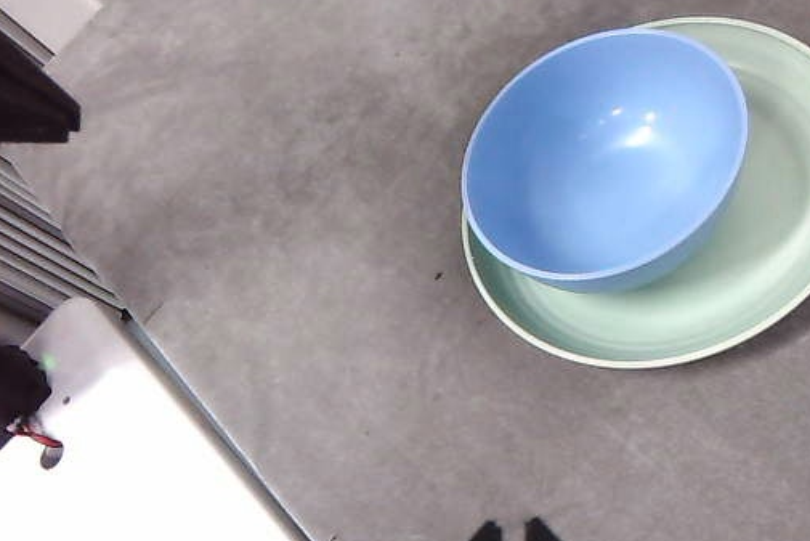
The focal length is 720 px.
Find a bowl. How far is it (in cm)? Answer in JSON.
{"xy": [605, 156], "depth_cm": 39.4}
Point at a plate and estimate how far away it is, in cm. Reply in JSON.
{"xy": [788, 227], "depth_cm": 35.0}
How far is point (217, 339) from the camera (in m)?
0.456
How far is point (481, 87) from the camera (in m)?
0.458
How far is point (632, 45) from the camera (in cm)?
35.8
